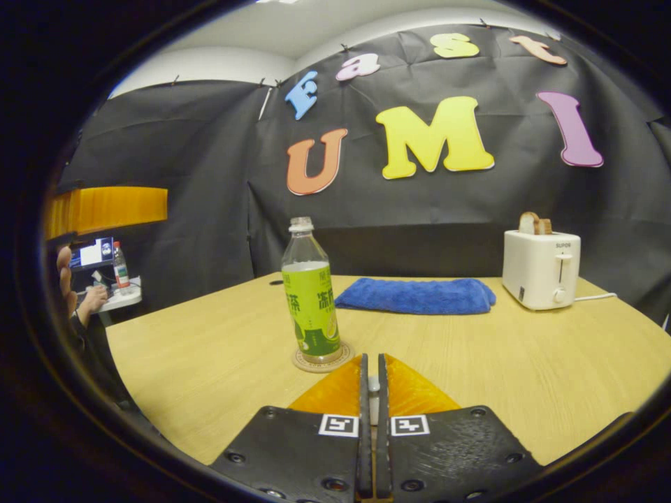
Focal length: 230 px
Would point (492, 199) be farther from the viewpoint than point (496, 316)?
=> Yes
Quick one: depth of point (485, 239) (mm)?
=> 556 millimetres
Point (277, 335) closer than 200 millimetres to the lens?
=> No
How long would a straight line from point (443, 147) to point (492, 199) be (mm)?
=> 237 millimetres
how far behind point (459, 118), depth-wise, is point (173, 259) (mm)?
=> 394 millimetres
